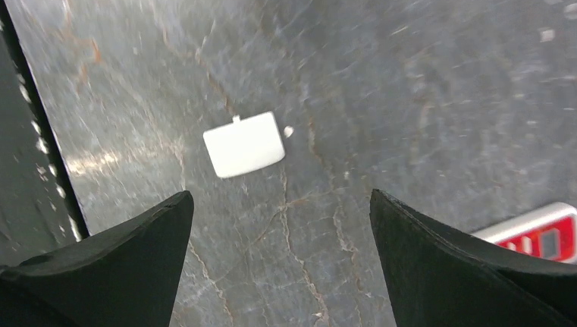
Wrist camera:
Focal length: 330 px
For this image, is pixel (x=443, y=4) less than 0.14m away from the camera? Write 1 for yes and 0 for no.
0
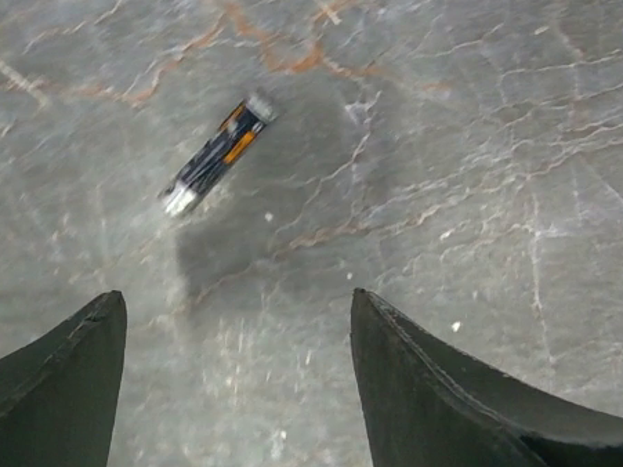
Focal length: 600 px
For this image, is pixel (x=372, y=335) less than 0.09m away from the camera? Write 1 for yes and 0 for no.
0
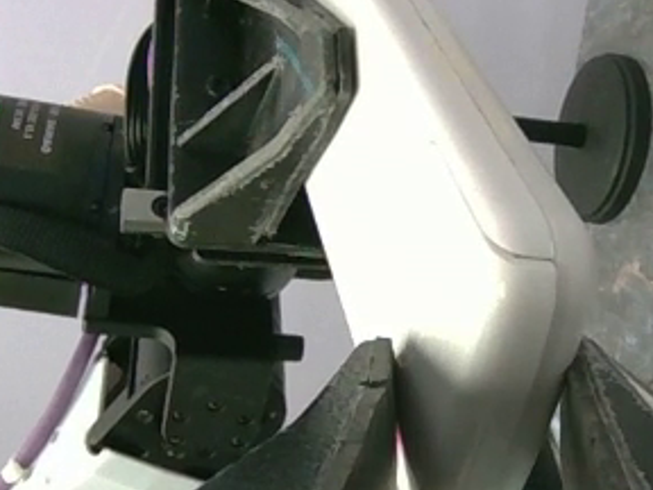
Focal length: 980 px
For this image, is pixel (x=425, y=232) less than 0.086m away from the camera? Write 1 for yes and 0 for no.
0
